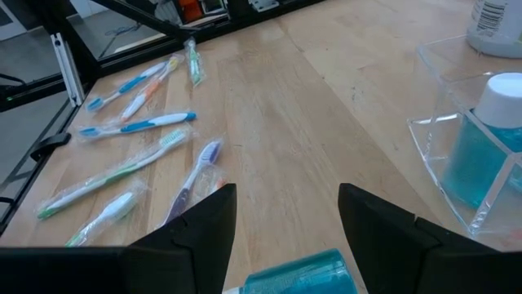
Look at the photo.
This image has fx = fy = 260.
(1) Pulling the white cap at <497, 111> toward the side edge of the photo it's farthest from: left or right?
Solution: left
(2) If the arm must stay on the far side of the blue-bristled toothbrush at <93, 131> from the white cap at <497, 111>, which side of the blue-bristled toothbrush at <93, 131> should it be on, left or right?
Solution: left
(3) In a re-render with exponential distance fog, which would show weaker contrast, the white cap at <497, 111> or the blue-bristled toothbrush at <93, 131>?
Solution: the blue-bristled toothbrush
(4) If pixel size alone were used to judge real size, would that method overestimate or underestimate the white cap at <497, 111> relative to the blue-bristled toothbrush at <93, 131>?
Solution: overestimate
